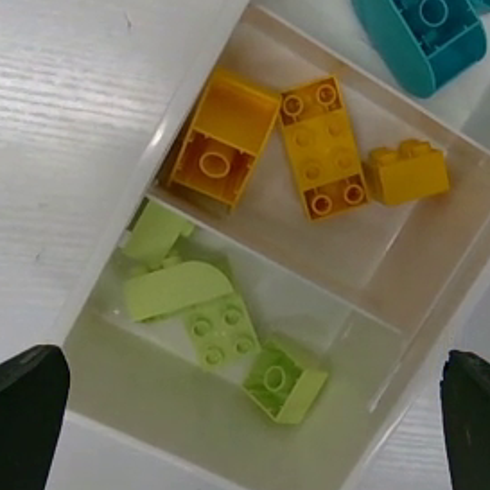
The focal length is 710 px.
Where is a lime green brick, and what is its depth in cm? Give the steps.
Location: (284, 383)
Edge pixels: (254, 366), (314, 398)
Size in the image = √((314 − 254)² + (398 − 366)²) = 68 px
Physical size ≈ 3.6 cm
Depth = focal length × physical size / size in the image = 710 × 3.6 / 68 = 37.6 cm
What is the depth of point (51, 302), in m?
0.356
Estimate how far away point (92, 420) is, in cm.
27.8
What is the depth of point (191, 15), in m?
0.330
